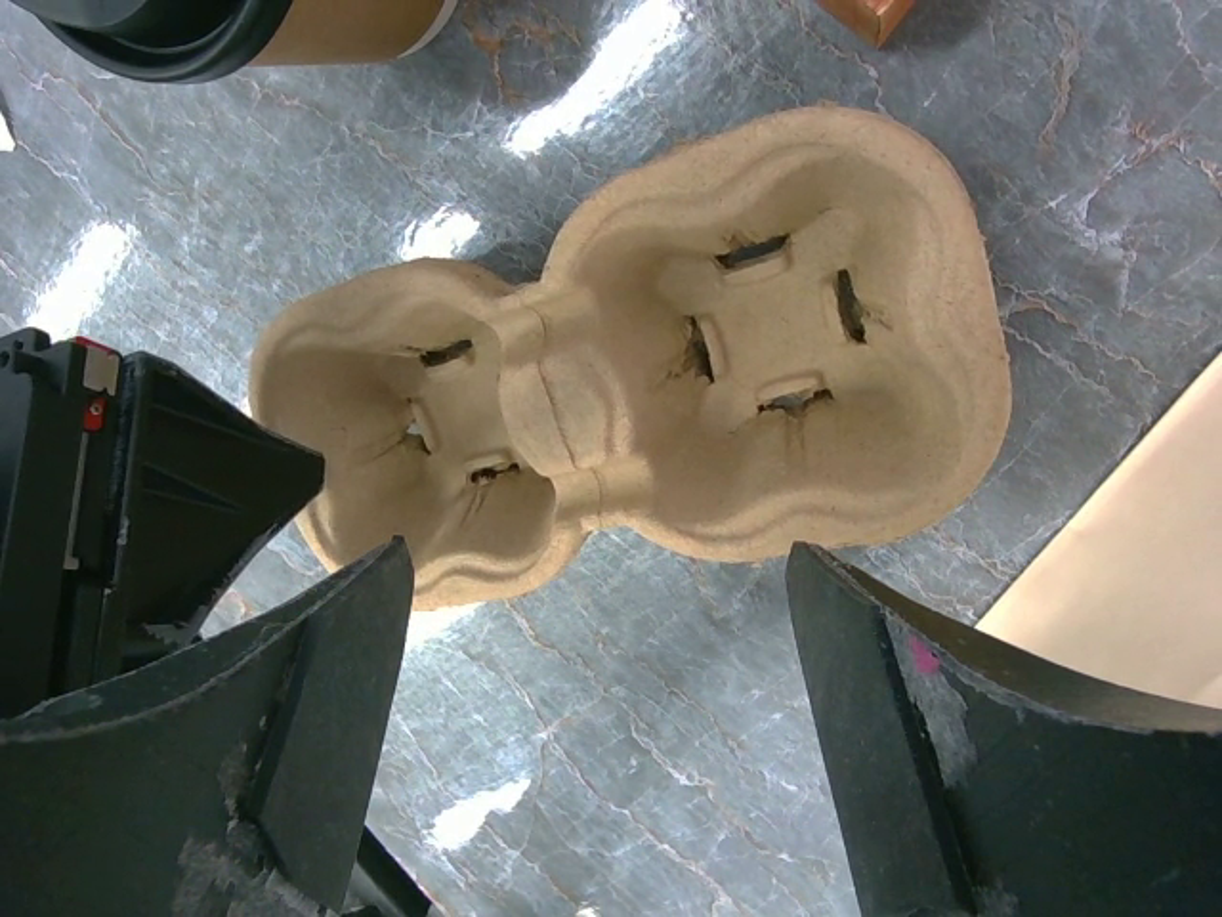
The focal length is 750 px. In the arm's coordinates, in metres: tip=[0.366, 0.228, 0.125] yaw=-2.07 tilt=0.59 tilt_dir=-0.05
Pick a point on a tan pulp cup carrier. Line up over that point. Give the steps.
Tan pulp cup carrier: pixel (749, 363)
Going straight down, the gripper lands at: (667, 454)
Error right in the picture ≈ 0.019 m
Error up in the picture ≈ 0.021 m
Picture right, in the arm's axes = (cos(yaw), sin(yaw)) = (cos(-2.07), sin(-2.07)) = (-0.479, -0.878)
Picture up, in the arm's axes = (-sin(yaw), cos(yaw)) = (0.878, -0.479)
Move = error right × picture right + error up × picture up = 0.019 × (-0.479, -0.878) + 0.021 × (0.878, -0.479) = (0.009, -0.027) m
Target = tip + move = (0.366, 0.228) + (0.009, -0.027) = (0.375, 0.201) m
Length of the move = √(0.009² + (-0.027)²) = 0.028 m
Lined up already (within 0.02 m)? 0.028 ≥ 0.02, so no
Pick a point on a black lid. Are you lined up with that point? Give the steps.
Black lid: pixel (146, 39)
Going straight down, the gripper lands at: (667, 454)
Error right in the picture ≈ -0.102 m
Error up in the picture ≈ 0.101 m
Picture right, in the arm's axes = (cos(yaw), sin(yaw)) = (cos(-2.07), sin(-2.07)) = (-0.479, -0.878)
Picture up, in the arm's axes = (-sin(yaw), cos(yaw)) = (0.878, -0.479)
Move = error right × picture right + error up × picture up = -0.102 × (-0.479, -0.878) + 0.101 × (0.878, -0.479) = (0.138, 0.041) m
Target = tip + move = (0.366, 0.228) + (0.138, 0.041) = (0.504, 0.269) m
Length of the move = √(0.138² + 0.041²) = 0.144 m
Lined up (within 0.02 m)? 0.144 ≥ 0.02, so no
